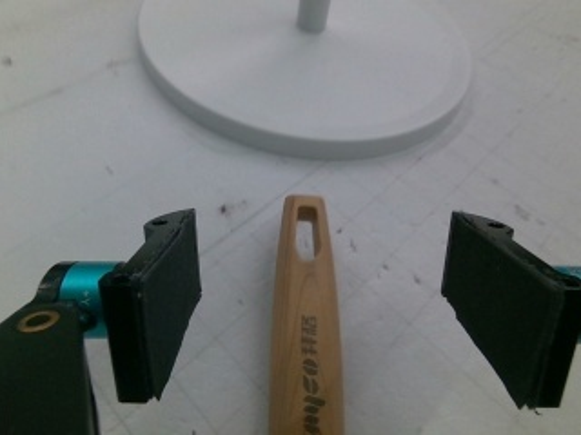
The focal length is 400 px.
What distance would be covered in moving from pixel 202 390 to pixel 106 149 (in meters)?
0.123

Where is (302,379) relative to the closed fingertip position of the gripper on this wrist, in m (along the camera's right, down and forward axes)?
(-0.004, 0.043, 0.008)

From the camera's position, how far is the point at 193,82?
208 mm

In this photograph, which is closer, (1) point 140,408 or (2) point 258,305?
(1) point 140,408

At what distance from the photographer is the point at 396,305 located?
164mm

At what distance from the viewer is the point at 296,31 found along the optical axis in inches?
9.74

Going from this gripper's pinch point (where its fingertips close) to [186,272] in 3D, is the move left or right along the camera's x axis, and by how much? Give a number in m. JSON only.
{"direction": "left", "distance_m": 0.033}

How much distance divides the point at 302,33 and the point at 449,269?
19.2cm

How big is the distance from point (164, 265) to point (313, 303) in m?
0.067

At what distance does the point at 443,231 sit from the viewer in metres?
0.188

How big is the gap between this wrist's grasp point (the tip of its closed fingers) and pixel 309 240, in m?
0.061

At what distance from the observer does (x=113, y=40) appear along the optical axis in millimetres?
238

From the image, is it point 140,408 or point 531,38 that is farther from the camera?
point 531,38

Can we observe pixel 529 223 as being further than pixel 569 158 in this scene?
No

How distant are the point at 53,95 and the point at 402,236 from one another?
7.65 inches

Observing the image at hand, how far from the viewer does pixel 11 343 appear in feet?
0.192

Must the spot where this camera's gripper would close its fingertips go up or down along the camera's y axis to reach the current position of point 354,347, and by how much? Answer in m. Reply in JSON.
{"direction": "down", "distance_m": 0.042}

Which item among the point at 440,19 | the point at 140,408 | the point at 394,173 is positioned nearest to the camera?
the point at 140,408

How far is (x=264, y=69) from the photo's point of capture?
0.222m

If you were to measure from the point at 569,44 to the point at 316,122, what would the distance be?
0.780 ft

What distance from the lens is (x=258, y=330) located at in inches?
5.92

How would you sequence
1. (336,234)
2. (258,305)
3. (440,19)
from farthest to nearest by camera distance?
(440,19), (336,234), (258,305)

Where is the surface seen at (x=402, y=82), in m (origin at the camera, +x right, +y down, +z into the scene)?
(0.065, -0.079, 0.231)

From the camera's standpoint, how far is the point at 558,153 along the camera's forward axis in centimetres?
23.0

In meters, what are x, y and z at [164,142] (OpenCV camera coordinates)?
(-0.064, -0.038, 0.197)

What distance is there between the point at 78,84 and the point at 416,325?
0.211 m

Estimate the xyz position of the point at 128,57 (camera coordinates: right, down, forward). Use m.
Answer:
(-0.096, -0.095, 0.231)
